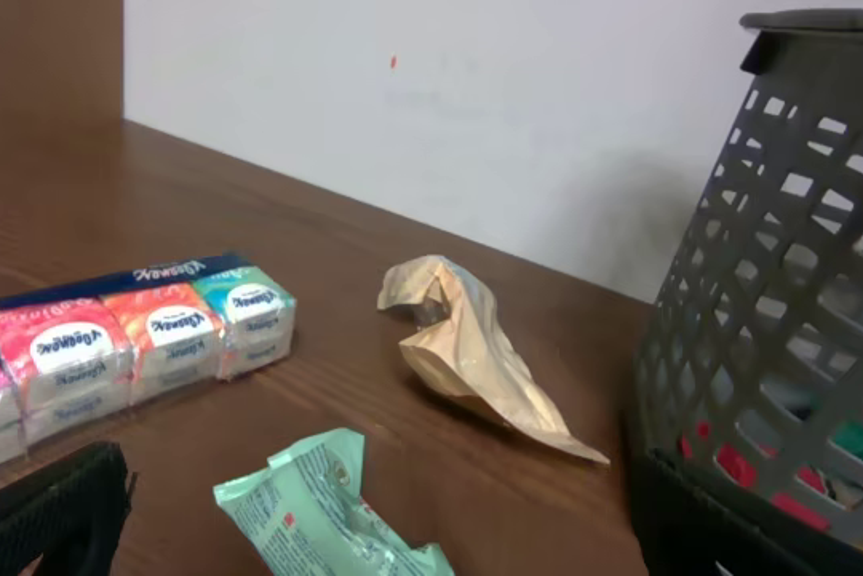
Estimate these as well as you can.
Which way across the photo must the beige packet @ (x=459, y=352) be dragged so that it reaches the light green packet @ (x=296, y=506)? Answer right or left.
left
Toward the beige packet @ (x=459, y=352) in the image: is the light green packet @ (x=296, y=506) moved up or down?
up
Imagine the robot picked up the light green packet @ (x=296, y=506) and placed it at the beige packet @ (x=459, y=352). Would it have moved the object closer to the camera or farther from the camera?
farther
